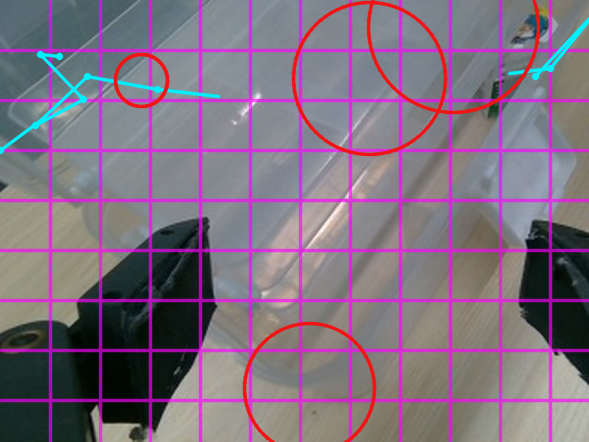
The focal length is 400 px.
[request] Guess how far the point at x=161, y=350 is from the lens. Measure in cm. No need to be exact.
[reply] 8
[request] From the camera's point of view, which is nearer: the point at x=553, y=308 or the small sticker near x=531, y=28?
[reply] point at x=553, y=308
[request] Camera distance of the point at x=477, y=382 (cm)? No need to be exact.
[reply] 22
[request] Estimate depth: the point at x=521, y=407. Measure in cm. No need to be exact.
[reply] 21
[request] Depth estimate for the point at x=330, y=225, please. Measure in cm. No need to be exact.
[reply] 31
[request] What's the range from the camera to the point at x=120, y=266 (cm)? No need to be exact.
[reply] 8
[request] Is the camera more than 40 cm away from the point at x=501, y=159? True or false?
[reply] False.
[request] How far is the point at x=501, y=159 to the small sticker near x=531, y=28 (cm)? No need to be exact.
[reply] 15
